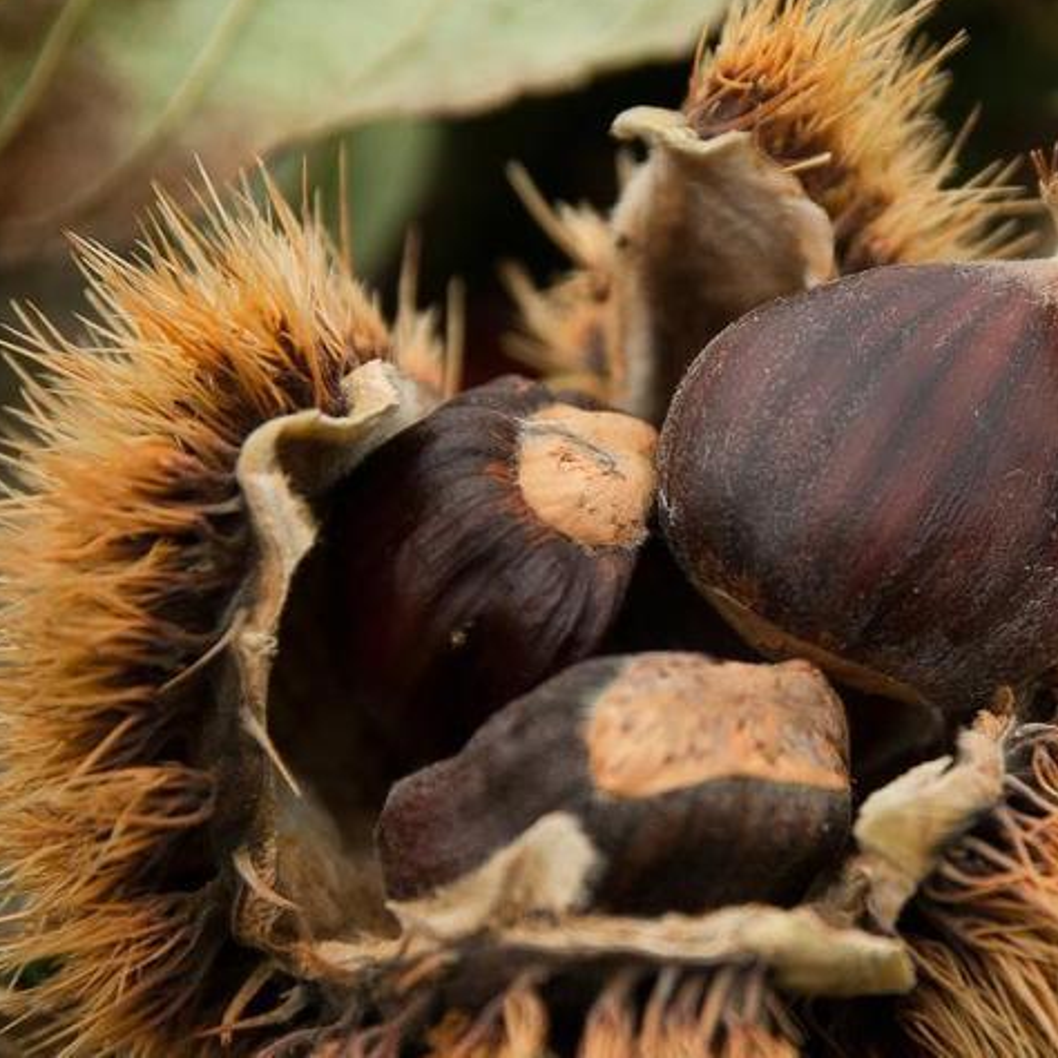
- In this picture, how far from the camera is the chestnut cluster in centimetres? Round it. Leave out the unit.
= 20
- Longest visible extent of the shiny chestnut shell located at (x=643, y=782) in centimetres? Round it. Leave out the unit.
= 3
